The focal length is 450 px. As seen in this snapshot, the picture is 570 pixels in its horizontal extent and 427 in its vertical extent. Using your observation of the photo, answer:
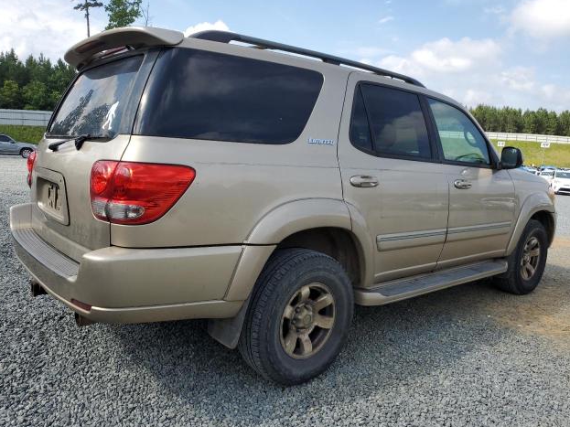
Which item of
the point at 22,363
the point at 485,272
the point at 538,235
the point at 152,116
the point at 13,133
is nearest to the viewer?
the point at 152,116

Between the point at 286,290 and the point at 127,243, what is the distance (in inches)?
35.0

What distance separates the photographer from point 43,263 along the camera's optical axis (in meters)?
2.43

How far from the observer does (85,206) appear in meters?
2.23

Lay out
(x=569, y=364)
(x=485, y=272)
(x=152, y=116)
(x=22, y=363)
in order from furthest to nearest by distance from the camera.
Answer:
(x=485, y=272)
(x=569, y=364)
(x=22, y=363)
(x=152, y=116)

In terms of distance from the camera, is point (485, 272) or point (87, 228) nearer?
point (87, 228)

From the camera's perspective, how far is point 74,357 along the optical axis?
2.76m

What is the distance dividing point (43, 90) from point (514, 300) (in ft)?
185

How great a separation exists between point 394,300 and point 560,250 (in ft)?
19.1

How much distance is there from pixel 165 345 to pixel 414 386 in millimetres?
1615

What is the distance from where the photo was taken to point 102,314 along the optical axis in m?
2.09

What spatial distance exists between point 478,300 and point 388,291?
1804mm

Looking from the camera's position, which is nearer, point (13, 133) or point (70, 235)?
point (70, 235)

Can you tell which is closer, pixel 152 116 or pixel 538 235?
pixel 152 116

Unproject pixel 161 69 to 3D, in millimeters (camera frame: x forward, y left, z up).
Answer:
(2214, 613, 713)

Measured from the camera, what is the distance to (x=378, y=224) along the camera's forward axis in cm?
295

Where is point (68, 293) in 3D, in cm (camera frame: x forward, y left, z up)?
(219, 107, -40)

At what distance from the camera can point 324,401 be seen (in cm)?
248

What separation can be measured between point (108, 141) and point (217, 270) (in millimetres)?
842

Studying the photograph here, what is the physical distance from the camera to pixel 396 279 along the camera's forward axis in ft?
10.9

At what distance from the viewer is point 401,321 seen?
3.72 metres

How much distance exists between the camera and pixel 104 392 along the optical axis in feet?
7.94

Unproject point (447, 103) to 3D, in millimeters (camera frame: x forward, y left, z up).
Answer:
(3882, -1410, 951)
